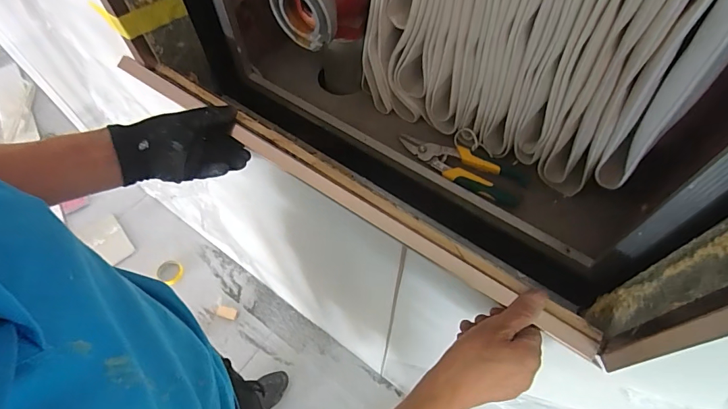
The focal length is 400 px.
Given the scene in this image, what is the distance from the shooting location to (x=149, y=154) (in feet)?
1.476

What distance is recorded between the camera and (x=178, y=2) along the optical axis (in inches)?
21.79

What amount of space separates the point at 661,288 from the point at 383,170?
394 millimetres

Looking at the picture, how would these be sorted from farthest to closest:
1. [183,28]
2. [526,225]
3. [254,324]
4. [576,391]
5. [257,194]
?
1. [254,324]
2. [257,194]
3. [183,28]
4. [526,225]
5. [576,391]

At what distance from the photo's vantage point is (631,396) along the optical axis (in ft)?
1.214

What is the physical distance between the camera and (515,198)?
1.848 feet

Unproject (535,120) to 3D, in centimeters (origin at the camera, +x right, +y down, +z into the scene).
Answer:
(23.2, -11.4, 53.9)

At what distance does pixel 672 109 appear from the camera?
43.0 centimetres

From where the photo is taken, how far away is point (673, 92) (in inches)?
16.65

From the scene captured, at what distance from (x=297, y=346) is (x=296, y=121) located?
87.8 cm

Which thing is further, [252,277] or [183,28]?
[252,277]

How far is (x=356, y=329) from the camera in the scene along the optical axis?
0.965 meters

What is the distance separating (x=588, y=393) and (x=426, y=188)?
0.314 m

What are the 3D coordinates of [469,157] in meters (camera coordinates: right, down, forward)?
(0.156, -0.069, 0.586)

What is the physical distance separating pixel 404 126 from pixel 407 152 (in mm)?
64

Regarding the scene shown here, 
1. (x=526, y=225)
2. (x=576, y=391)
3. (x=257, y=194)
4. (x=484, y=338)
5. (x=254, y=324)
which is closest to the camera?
(x=484, y=338)

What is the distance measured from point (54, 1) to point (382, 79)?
1.594ft

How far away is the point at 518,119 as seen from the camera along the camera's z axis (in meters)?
0.550

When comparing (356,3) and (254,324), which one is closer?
(356,3)

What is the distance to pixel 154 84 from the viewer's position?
553mm

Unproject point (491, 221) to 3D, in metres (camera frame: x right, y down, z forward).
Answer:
(0.173, 0.023, 0.541)

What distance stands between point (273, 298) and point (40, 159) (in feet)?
3.634

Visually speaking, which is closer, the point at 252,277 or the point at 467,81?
the point at 467,81
